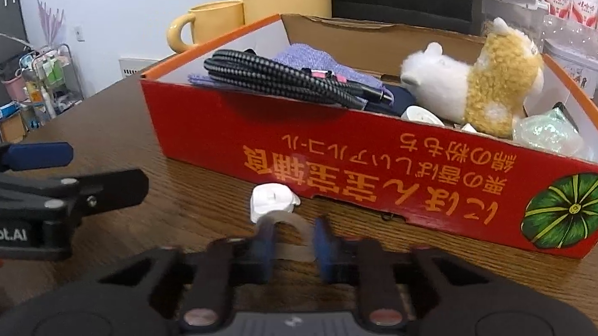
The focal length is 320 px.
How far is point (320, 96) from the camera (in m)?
0.15
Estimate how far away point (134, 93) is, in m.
0.38
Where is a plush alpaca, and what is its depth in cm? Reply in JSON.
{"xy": [485, 94], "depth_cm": 21.9}
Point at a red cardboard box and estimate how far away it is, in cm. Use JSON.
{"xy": [450, 180], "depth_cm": 14.4}
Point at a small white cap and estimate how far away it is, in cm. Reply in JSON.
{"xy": [269, 197], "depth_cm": 18.8}
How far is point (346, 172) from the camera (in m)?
0.17
